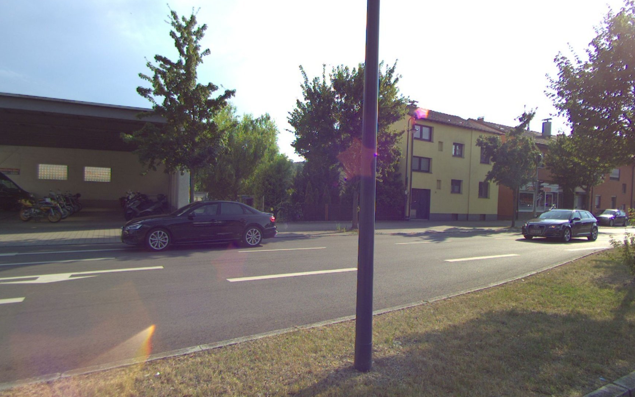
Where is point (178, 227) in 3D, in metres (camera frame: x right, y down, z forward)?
(-3.97, 0.81, 10.28)

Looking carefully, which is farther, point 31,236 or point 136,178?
point 136,178

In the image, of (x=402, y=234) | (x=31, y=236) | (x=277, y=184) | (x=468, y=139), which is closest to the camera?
(x=31, y=236)

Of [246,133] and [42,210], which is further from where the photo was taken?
[246,133]

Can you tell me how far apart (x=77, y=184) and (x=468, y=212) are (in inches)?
1313

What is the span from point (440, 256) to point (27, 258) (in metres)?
10.2

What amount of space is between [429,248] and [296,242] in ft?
14.1

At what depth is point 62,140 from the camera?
27910 millimetres

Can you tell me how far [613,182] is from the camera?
42.4m

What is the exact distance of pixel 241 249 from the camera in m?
10.3

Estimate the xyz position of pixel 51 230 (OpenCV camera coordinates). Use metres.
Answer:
(-9.84, 1.14, 13.27)

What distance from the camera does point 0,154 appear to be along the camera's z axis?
29022 mm

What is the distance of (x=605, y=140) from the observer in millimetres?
6736

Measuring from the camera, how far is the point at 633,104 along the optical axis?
20.6 feet

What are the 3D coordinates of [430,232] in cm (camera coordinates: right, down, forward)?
(547, 157, 1759)

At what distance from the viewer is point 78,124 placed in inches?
729

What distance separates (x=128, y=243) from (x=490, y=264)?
1023cm

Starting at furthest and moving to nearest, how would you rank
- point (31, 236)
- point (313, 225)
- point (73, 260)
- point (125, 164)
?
point (125, 164) → point (313, 225) → point (31, 236) → point (73, 260)

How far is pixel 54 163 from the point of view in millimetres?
30785

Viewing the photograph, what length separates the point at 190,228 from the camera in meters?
10.7

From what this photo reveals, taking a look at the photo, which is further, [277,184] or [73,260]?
[277,184]

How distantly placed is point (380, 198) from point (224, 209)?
15.2 meters

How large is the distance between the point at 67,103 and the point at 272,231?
10.6 m
